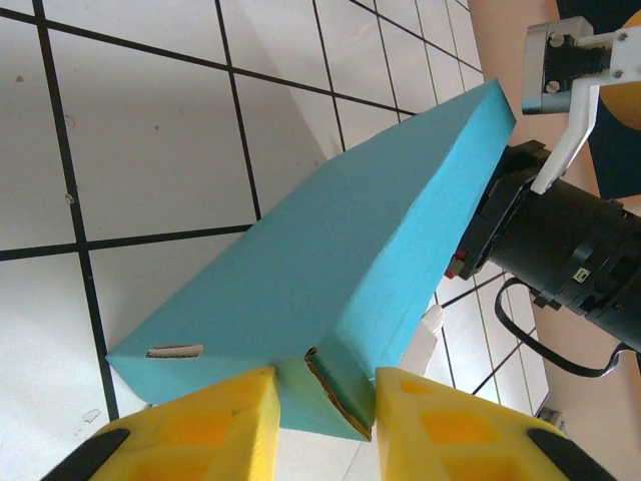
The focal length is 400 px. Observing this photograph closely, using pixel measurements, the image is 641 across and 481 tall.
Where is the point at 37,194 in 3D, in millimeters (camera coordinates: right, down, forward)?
(-115, -20, 161)

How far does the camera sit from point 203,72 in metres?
0.231

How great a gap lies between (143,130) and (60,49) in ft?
0.153

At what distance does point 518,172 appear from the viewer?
0.188 metres

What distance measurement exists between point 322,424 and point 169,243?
0.455 feet

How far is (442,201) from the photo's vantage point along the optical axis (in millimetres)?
135

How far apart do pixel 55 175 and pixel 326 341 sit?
148 mm

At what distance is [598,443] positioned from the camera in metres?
0.596

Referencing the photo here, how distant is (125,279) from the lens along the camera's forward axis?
18.1 cm

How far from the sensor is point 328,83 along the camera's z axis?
0.317m

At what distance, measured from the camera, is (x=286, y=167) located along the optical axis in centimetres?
26.8

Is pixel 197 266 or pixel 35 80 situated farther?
pixel 197 266

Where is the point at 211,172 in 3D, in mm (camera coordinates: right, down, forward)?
(-60, -39, 224)

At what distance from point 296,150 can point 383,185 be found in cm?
13.7

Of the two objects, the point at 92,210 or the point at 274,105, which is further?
the point at 274,105

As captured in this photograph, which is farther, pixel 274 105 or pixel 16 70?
pixel 274 105

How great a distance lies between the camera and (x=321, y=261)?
124 millimetres

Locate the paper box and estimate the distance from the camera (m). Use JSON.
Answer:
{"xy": [341, 241], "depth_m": 0.129}
